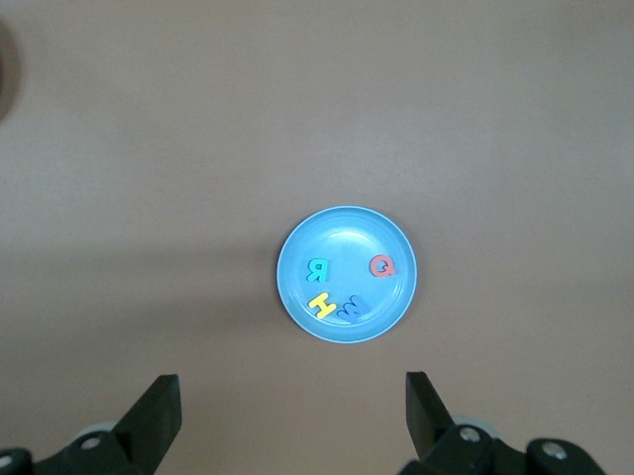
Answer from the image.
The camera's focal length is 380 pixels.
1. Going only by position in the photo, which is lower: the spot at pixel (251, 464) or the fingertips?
The spot at pixel (251, 464)
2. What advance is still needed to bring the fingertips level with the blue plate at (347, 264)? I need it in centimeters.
39 centimetres
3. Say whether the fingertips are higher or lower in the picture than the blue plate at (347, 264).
Lower
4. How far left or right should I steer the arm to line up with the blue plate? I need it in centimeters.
Right: 6 centimetres
